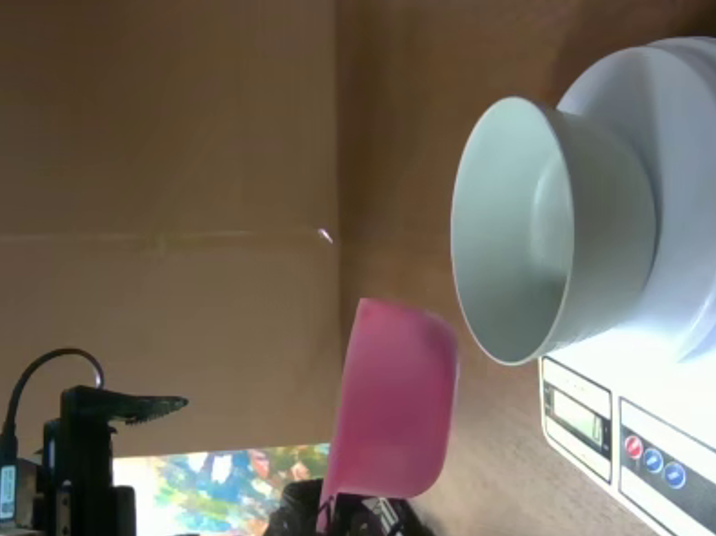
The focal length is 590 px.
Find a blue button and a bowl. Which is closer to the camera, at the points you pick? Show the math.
Blue button: pixel (675, 471), depth ~ 26.4 cm
Bowl: pixel (553, 215), depth ~ 30.7 cm
Depths: 26.4 < 30.7
Closer to the camera: blue button
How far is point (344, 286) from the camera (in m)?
1.071
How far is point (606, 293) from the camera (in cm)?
23.3
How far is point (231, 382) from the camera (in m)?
1.092
